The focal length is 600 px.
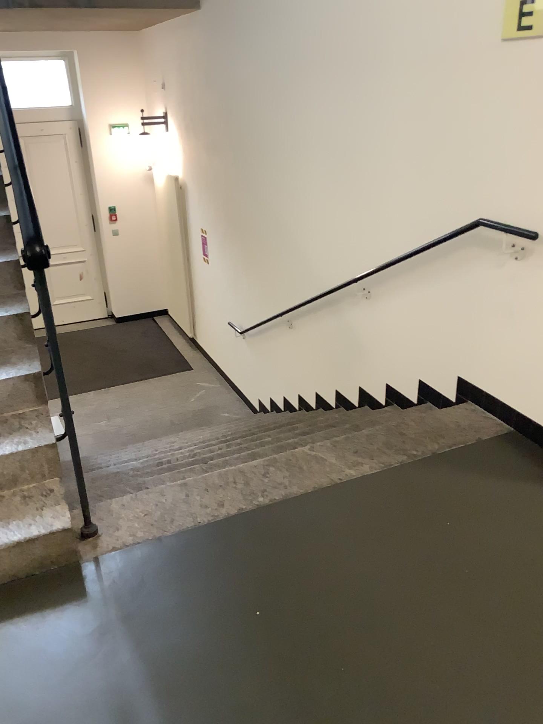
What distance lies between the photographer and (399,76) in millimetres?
2971

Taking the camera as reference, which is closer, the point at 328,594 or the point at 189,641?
the point at 189,641

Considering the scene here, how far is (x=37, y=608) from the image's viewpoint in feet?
6.05

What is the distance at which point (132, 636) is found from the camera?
1.74 metres

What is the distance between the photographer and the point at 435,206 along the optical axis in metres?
2.91

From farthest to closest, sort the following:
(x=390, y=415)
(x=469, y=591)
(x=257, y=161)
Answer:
(x=257, y=161)
(x=390, y=415)
(x=469, y=591)

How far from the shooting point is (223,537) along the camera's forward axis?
212 centimetres

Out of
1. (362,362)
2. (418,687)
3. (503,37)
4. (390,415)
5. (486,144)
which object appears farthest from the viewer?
(362,362)

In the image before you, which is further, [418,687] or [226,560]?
[226,560]

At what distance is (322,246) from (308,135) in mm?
718

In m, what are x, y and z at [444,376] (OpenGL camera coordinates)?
(0.90, -0.11, -3.11)

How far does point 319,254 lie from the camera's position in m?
4.09

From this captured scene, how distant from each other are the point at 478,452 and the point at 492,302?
67 cm

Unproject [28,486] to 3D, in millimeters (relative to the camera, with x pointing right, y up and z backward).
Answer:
(-865, -473, -2143)

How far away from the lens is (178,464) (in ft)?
9.85

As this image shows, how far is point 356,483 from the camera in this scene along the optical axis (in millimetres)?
2398

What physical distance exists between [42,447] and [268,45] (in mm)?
3349

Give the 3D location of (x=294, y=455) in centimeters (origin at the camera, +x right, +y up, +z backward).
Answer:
(11, -45, -265)

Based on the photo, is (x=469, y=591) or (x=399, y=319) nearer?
(x=469, y=591)

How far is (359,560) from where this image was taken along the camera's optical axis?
6.57ft

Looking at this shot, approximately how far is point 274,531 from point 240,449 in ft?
3.22

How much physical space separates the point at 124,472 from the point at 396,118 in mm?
2234

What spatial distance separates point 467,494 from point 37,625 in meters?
1.56
